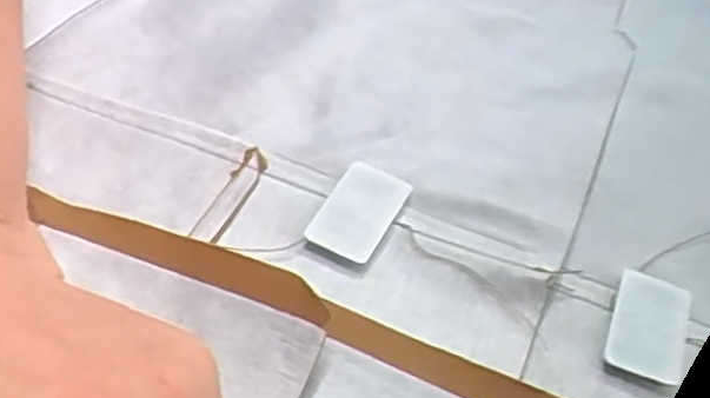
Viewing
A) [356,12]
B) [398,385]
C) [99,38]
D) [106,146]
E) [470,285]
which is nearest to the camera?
[398,385]

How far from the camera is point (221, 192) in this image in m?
0.23

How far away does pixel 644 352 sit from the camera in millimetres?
211

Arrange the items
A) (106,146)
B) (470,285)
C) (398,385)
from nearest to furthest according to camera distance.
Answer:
(398,385) → (470,285) → (106,146)

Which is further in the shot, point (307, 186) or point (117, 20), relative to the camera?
point (117, 20)

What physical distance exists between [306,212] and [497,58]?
0.11 metres

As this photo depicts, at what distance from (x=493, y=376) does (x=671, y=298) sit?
6.1cm

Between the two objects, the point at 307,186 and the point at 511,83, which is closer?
the point at 307,186

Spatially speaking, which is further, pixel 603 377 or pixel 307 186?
pixel 307 186

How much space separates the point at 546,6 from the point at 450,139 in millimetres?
113

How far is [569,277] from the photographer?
0.22m

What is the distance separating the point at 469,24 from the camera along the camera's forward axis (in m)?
0.32

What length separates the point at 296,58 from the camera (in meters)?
0.29

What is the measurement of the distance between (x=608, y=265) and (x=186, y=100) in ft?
0.45

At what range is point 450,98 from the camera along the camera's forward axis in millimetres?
278

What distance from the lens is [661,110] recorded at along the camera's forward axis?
0.975 ft

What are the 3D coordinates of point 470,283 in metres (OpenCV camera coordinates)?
(0.031, 0.022, 0.221)

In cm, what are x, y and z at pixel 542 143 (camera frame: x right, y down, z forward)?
(5.9, -1.8, 26.4)

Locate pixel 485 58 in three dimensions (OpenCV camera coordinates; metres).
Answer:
(0.048, -0.051, 0.303)

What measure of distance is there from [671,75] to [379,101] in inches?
4.64

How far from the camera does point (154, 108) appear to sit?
10.10 inches

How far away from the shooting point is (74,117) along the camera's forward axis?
0.821 ft

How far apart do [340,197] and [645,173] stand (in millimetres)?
101
